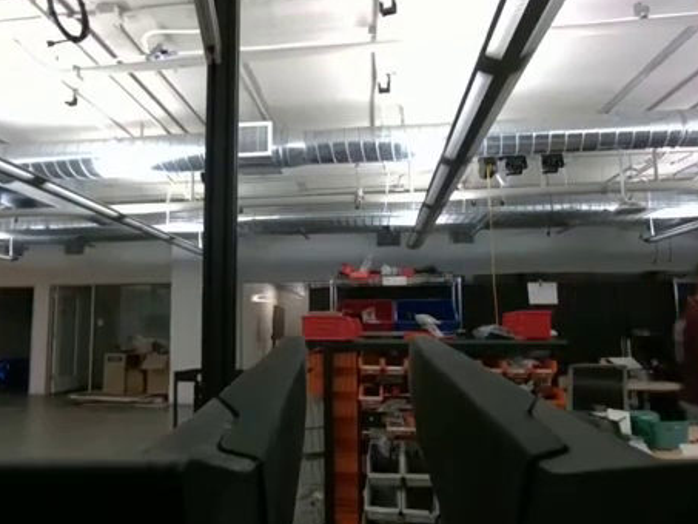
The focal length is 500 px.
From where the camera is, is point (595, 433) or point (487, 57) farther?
point (487, 57)

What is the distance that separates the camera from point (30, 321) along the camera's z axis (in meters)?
5.027

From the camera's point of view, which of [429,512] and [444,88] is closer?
[429,512]

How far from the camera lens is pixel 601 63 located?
11.292ft

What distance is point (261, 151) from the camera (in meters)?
3.569

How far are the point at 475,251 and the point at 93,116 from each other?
3.774 m

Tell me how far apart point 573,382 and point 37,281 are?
5.255m

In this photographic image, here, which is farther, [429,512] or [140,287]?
[140,287]

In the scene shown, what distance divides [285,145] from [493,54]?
6.599ft

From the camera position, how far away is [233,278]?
2.061 ft

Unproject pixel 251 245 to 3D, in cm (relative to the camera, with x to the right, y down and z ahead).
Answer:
(-104.7, -17.2, 525.0)

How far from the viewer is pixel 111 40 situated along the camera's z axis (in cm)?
298.3

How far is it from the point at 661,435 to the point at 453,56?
246.3 cm

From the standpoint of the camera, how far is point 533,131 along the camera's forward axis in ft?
12.215

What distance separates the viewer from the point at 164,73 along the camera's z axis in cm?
332.7

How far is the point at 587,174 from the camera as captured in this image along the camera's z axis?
486.8 cm

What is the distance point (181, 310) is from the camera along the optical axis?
5.248 metres

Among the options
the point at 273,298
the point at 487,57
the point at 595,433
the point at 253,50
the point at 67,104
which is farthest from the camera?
the point at 273,298

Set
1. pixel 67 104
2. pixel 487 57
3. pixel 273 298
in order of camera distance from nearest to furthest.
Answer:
1. pixel 487 57
2. pixel 67 104
3. pixel 273 298

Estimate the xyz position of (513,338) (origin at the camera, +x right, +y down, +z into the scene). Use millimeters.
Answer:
(715, 334, 2224)

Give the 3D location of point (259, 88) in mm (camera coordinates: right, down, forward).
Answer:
(-656, -1262, 3580)

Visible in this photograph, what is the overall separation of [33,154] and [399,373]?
3474 mm

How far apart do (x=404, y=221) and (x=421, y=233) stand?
21.0 cm
